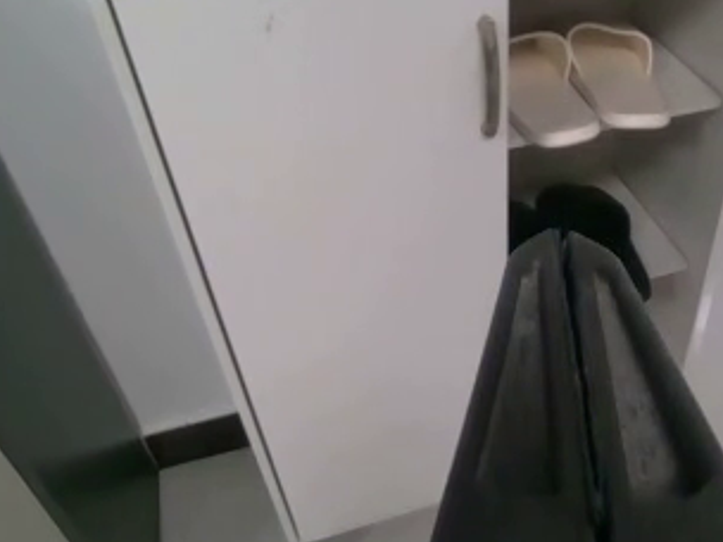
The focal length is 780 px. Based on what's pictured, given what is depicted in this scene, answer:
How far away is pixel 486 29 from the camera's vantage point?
1.744ft

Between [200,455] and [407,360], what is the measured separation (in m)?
0.553

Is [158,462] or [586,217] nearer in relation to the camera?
[586,217]

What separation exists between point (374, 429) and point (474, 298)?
0.604 ft

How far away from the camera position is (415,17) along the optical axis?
521 millimetres

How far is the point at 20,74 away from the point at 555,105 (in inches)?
19.44

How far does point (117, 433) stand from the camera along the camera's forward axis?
1.028 m

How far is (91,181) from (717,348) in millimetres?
706

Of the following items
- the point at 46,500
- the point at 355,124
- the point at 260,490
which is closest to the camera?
the point at 355,124

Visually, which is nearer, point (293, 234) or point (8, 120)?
point (293, 234)

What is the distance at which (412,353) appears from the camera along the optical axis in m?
0.730

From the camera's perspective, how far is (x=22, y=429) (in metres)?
0.740

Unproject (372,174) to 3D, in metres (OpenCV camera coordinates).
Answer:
(0.011, -0.072, 0.592)

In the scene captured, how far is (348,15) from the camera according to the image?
511 millimetres

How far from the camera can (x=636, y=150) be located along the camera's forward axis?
868mm

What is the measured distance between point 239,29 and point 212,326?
0.797 feet

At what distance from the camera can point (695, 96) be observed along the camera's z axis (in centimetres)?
68.6

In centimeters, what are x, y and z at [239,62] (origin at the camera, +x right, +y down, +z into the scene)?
(-7.4, -13.1, 51.7)

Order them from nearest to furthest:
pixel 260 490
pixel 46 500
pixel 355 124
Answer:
pixel 355 124
pixel 46 500
pixel 260 490

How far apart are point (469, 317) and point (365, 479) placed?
0.781 ft

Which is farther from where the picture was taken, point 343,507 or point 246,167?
point 343,507

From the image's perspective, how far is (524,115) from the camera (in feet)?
2.173

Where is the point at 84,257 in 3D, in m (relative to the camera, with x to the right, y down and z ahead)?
(-0.300, -0.013, 0.931)
